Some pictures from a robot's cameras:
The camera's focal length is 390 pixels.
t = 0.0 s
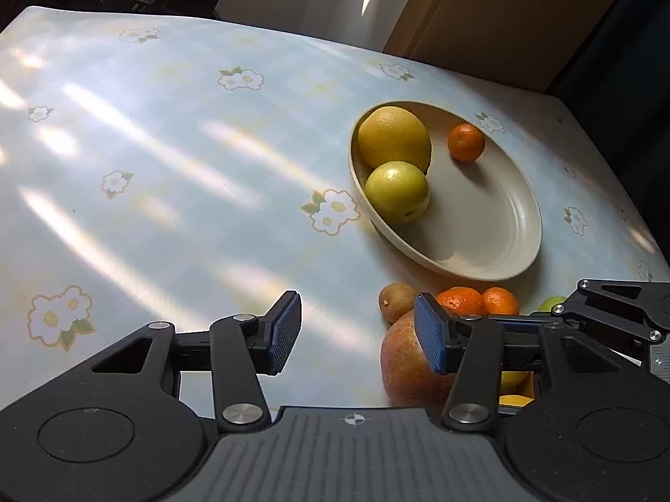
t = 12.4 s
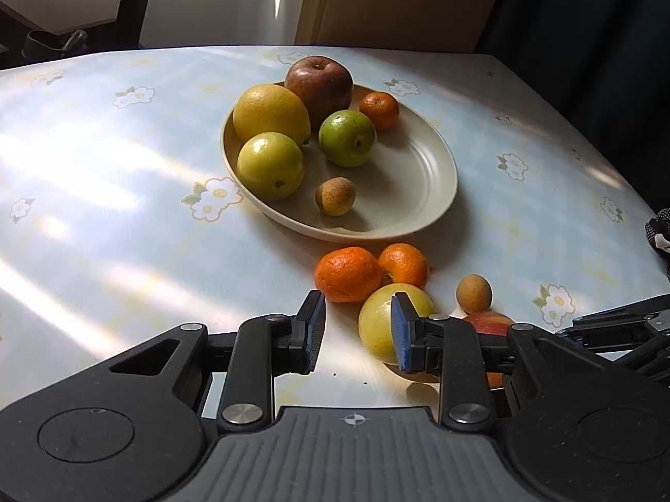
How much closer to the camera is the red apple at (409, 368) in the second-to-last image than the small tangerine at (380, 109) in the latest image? 17.2 centimetres
